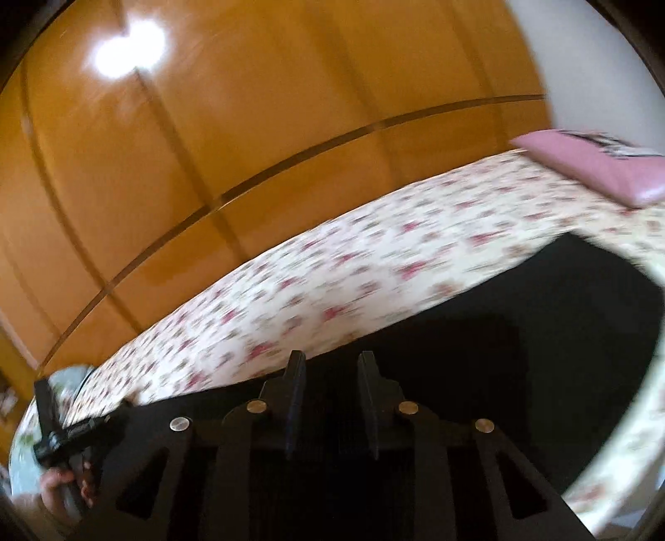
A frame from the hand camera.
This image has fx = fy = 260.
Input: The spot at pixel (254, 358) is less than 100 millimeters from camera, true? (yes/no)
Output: No
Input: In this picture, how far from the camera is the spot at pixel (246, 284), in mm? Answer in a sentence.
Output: Along the camera's viewing axis, the spot at pixel (246, 284) is 422 millimeters out.
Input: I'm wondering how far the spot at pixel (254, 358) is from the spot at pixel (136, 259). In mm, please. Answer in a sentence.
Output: As the crow flies, the spot at pixel (136, 259) to the spot at pixel (254, 358) is 445 millimeters.
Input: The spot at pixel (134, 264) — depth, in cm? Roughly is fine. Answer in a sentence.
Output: The estimated depth of the spot at pixel (134, 264) from the camera is 47 centimeters.
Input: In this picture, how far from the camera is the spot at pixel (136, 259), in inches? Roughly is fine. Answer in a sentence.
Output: Along the camera's viewing axis, the spot at pixel (136, 259) is 18 inches out.
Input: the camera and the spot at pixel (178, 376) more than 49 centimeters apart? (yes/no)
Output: No
